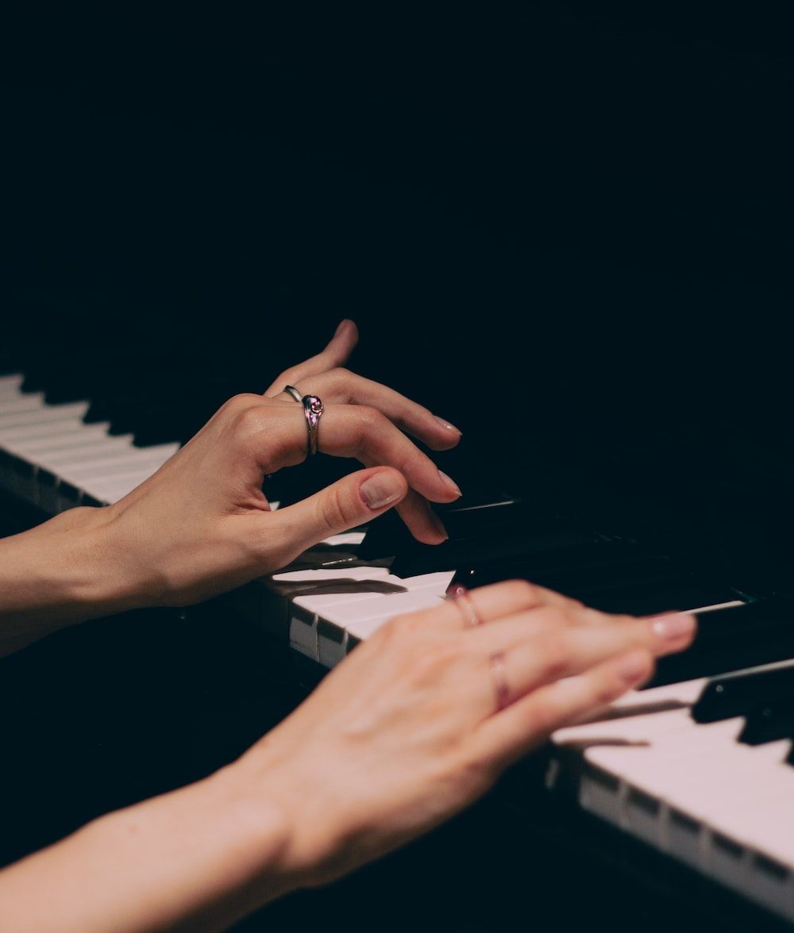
Question: how far is it the white piano key at column 117, row 464 to the black piano key at column 580, row 570
In centimeters, please.
Answer: 26.8 centimeters

Question: how big is the silver ring at column 312, row 420 lengthwise
In centimeters, please.
Answer: 2.2 centimeters

Question: depth check: the silver ring at column 312, row 420 vs the white piano key at column 117, row 464, which is farther
Answer: the white piano key

